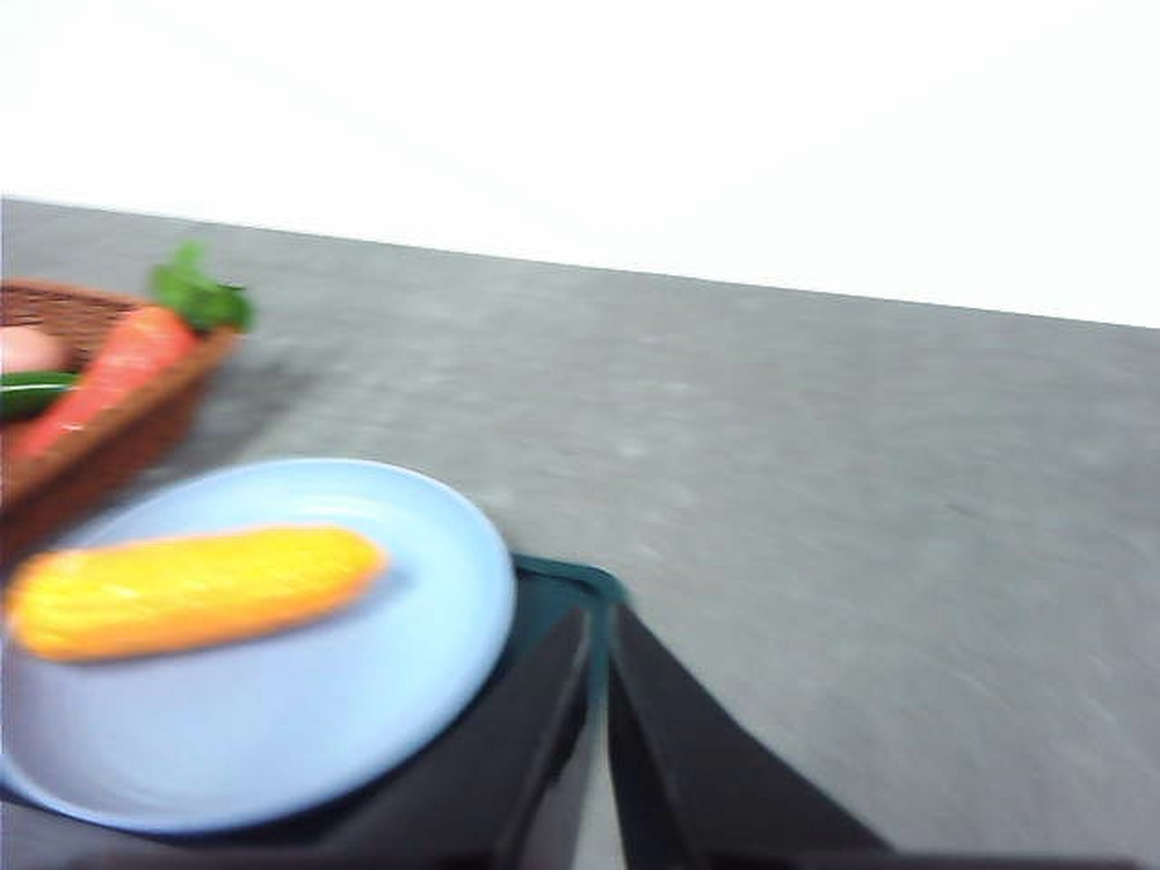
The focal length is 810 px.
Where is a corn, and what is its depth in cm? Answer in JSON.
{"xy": [193, 589], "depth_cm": 31.6}
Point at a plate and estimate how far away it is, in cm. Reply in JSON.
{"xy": [345, 727], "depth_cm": 30.8}
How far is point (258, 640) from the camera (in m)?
0.343
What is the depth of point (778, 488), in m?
0.453
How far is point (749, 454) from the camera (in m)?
0.480
